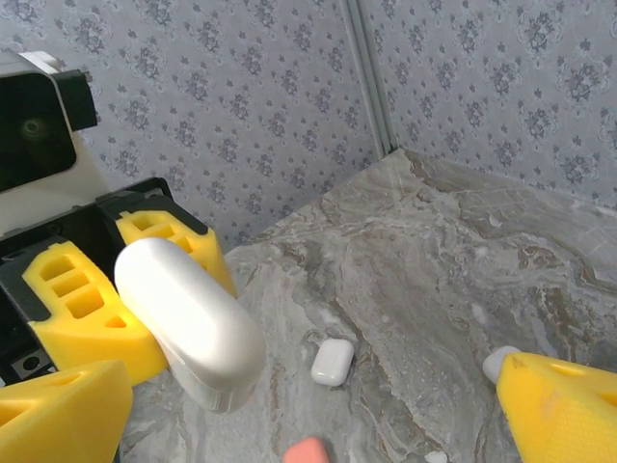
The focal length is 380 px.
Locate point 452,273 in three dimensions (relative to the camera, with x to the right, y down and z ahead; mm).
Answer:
(195, 58, 517)

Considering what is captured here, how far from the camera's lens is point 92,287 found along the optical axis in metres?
0.135

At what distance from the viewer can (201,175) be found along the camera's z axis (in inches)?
28.95

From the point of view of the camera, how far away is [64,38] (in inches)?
22.04

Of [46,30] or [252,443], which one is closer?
[252,443]

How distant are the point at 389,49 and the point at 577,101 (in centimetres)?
37.2

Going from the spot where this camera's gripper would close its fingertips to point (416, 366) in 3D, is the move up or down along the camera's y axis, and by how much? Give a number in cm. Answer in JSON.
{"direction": "down", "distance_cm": 11.7}

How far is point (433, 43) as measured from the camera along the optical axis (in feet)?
2.133

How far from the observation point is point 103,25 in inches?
22.71

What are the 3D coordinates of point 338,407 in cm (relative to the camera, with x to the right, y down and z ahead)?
(3.2, 19.6, 41.7)

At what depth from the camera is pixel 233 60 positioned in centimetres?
68.7

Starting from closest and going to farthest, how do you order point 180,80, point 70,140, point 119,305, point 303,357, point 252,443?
1. point 119,305
2. point 70,140
3. point 252,443
4. point 303,357
5. point 180,80

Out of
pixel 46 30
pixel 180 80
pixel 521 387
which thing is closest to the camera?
pixel 521 387

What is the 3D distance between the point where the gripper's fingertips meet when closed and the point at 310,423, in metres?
0.365

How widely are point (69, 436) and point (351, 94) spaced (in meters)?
0.842

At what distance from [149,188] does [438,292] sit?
0.401m

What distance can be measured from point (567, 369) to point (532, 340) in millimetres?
384

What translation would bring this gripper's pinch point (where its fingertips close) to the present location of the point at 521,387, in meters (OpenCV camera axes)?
(0.047, 0.000, -0.009)

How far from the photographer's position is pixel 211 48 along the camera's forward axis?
0.662 metres

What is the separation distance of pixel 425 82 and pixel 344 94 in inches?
7.14

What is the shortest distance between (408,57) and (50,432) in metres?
0.785

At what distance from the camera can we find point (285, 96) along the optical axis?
76.0cm

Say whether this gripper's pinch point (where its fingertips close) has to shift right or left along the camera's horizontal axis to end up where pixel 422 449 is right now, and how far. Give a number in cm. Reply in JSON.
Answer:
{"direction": "right", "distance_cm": 10.6}

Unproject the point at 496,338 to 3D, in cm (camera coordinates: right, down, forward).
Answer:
(20.9, 12.0, 42.0)

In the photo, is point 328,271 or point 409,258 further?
point 328,271

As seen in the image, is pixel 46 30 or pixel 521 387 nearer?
pixel 521 387

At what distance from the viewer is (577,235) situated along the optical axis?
49.5cm
